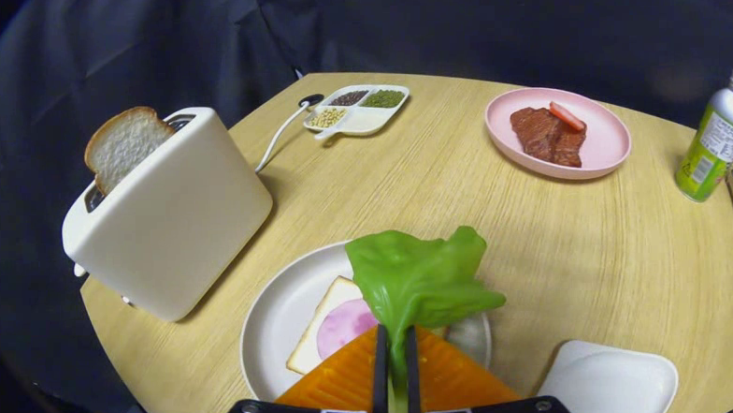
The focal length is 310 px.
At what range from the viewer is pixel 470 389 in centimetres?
8.3

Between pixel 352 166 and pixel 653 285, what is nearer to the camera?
pixel 653 285

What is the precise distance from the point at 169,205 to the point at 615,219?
1.432ft

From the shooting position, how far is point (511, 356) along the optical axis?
0.194 meters

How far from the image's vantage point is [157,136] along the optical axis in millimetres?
238

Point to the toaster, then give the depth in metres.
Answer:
(170, 216), 0.245 metres

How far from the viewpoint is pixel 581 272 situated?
22.2 centimetres

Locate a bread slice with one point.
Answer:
[125, 144]

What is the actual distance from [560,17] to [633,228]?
17.56 inches

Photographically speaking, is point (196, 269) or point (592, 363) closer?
point (592, 363)

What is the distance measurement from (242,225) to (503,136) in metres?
0.349

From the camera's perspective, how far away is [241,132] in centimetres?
59.3

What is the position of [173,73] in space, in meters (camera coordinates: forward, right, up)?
(0.735, -0.619, 0.468)

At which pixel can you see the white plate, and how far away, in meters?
[268,324], 0.242 meters

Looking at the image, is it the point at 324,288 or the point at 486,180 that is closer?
the point at 324,288

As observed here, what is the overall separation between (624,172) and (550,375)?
28.1 centimetres

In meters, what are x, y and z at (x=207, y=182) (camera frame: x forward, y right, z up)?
(0.274, -0.158, 0.027)

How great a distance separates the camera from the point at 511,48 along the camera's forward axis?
1.597ft

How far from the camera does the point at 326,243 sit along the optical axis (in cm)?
33.0

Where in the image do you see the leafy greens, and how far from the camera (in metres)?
(420, 279), 0.155 metres

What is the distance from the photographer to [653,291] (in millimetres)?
176
